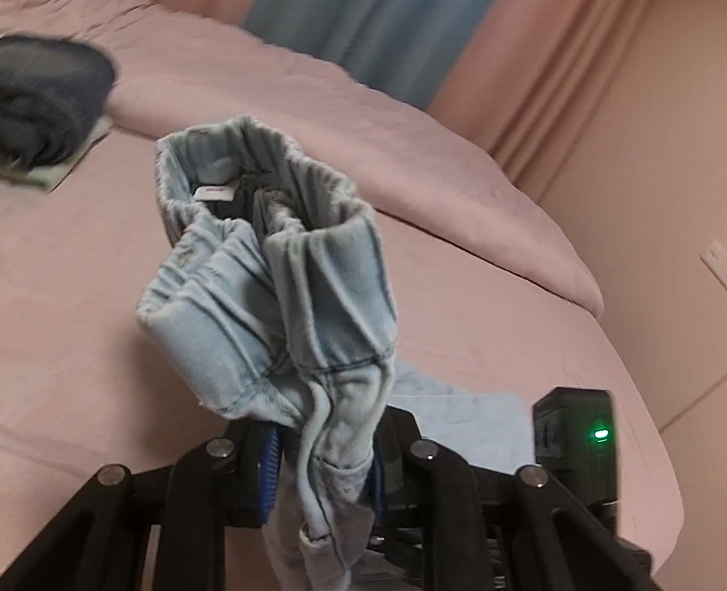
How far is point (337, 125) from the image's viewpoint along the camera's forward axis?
0.57 meters

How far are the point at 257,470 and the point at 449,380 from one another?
306mm

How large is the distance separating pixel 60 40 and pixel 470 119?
137.9 cm

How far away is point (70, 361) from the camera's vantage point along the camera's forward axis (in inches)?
6.54

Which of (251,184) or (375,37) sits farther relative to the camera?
(375,37)

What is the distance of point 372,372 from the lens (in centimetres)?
8.7

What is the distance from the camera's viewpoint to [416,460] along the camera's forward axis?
77 mm

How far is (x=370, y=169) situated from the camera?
0.53m

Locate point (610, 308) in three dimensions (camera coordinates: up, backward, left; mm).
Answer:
(-51, -1127, -920)

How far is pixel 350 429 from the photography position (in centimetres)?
8.5

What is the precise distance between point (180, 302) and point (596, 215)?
160.5 centimetres

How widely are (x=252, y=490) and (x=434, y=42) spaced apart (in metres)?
1.38

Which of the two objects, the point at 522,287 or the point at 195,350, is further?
the point at 522,287

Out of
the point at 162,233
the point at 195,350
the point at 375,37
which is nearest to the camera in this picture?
the point at 195,350

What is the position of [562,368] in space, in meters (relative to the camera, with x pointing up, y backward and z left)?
(-0.117, -0.518, -0.322)

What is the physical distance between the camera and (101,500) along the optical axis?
0.05 m

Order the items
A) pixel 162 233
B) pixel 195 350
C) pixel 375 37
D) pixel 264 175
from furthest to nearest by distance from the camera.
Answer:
pixel 375 37
pixel 162 233
pixel 264 175
pixel 195 350

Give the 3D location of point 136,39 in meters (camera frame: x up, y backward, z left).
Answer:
(0.543, -0.515, 0.459)

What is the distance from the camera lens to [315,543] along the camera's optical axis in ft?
0.29

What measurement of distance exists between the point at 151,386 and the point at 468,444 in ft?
0.78

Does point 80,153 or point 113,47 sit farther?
point 113,47

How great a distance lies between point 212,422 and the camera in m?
0.20

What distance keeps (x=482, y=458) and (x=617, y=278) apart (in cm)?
124.4
